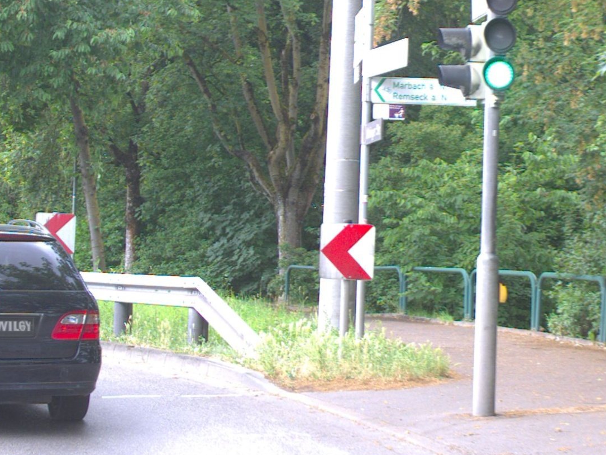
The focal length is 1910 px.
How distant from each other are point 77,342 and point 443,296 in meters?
19.7

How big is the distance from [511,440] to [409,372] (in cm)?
366

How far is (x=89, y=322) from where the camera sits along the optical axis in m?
12.9

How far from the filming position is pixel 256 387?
54.6 feet

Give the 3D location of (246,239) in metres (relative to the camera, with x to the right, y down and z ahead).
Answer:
(-1.27, 0.26, 43.14)

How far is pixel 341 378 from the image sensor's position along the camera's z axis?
16.3 metres

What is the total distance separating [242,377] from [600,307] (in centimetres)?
887

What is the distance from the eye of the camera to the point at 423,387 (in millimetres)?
16140

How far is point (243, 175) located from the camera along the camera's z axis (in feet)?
143

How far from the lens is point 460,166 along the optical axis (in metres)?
33.1

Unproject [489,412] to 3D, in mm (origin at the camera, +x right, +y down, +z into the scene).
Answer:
(1371, 1350, 14038)

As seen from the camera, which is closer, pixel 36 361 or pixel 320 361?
pixel 36 361

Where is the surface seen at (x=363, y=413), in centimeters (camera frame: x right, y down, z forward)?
(46, 141, 1455)

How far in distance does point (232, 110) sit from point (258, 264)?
4.26 metres

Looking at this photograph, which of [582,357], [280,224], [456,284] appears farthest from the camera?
[280,224]

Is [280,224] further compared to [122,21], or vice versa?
[280,224]

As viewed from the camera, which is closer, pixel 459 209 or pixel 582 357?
pixel 582 357

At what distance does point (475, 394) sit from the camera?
51.4ft

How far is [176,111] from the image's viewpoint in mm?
47696

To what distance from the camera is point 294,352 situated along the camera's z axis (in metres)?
17.2

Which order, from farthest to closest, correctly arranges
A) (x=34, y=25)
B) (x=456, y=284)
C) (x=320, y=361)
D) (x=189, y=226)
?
1. (x=189, y=226)
2. (x=456, y=284)
3. (x=34, y=25)
4. (x=320, y=361)

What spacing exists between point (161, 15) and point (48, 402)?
1675 centimetres

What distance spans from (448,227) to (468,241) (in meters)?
0.45
